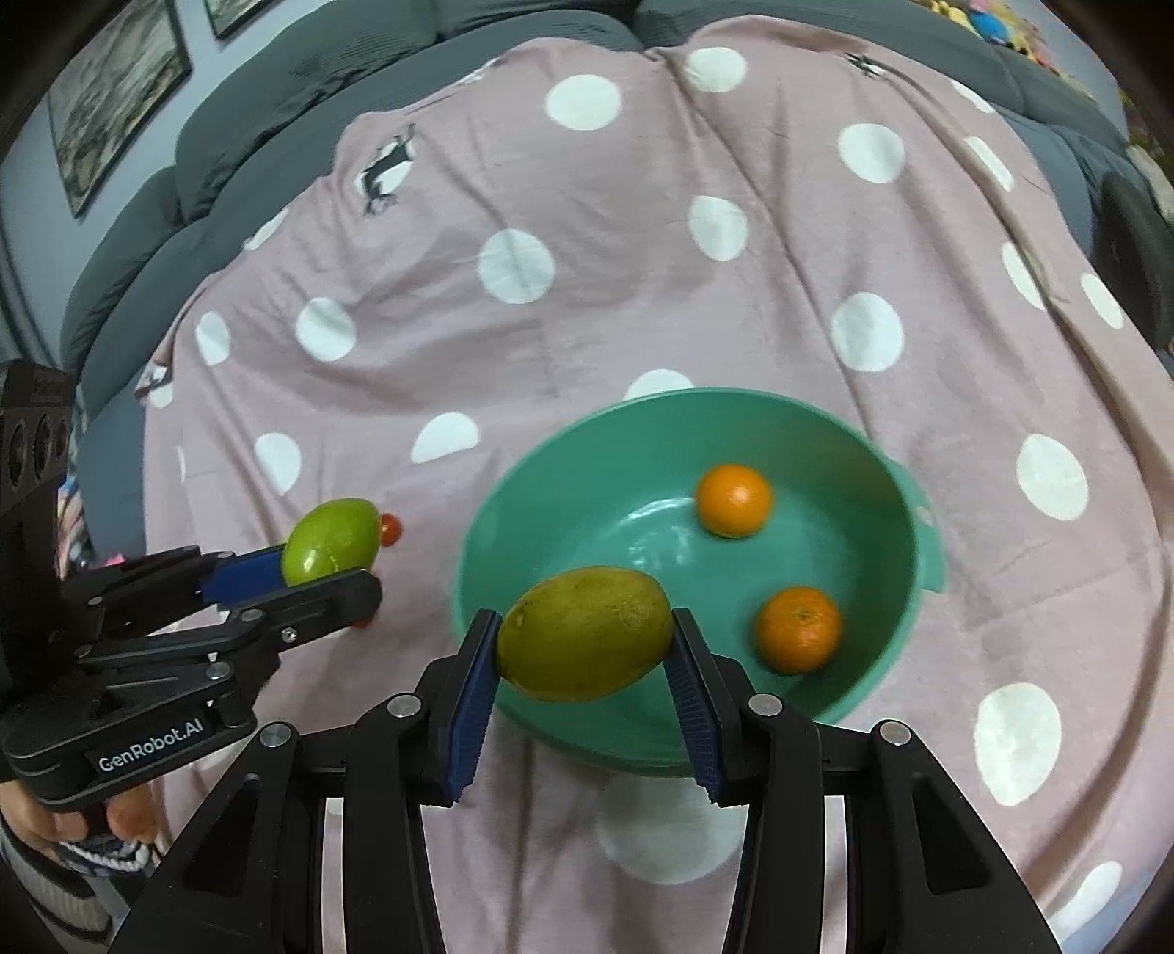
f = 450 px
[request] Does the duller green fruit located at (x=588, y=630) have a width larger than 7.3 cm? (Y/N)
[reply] N
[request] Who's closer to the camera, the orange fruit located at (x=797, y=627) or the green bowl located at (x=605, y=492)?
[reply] Looking at the orange fruit located at (x=797, y=627) and the green bowl located at (x=605, y=492), what sits nearer the lens is the orange fruit.
